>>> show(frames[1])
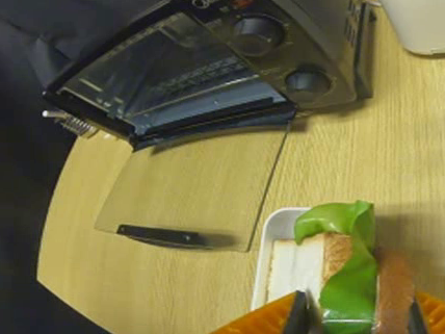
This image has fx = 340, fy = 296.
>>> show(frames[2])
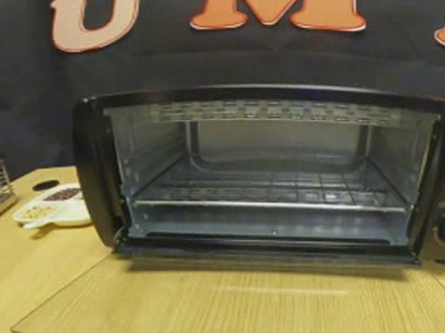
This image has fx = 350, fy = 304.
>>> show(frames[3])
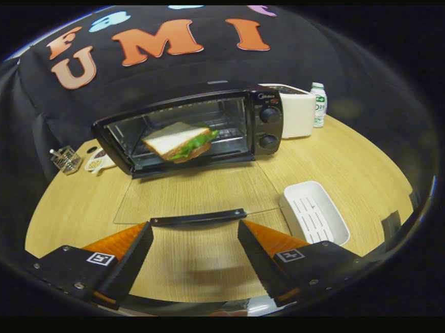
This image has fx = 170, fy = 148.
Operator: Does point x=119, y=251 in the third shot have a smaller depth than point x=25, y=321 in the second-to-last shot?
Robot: Yes.
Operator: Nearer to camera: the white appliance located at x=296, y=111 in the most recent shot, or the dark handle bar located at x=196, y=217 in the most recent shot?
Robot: The dark handle bar.
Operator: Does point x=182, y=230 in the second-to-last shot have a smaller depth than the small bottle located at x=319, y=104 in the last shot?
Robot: Yes.
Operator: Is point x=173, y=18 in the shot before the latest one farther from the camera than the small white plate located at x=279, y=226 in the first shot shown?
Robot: Yes.
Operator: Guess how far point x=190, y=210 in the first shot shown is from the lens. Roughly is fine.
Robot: 376mm.
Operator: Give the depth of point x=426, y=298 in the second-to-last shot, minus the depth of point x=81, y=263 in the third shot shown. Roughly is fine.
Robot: 203mm.
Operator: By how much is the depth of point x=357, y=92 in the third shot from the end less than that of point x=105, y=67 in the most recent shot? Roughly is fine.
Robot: 236mm.
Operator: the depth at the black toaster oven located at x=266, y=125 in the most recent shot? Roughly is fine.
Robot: 297mm.
